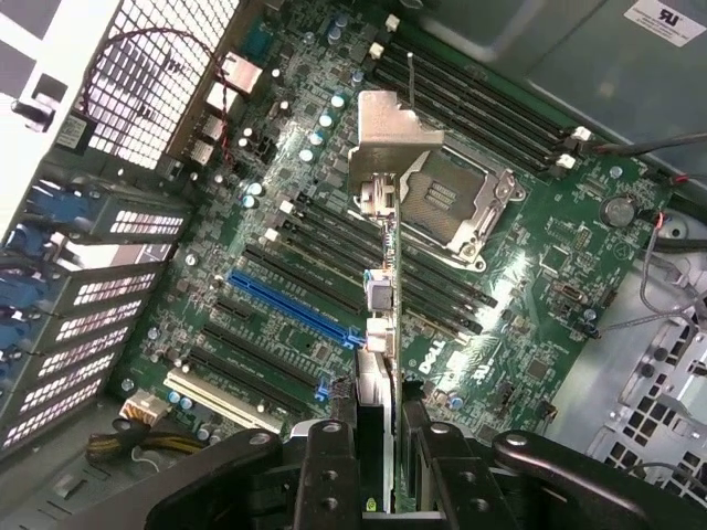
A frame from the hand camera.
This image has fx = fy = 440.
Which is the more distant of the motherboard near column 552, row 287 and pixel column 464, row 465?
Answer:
motherboard near column 552, row 287
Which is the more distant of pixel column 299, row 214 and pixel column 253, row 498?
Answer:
pixel column 299, row 214
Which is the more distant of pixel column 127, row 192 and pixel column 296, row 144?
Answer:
pixel column 296, row 144
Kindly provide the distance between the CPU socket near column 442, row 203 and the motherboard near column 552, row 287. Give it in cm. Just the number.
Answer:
10
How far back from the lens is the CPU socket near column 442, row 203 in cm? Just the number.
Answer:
30
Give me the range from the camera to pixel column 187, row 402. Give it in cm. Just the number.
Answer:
30
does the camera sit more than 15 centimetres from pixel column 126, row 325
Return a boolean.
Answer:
True
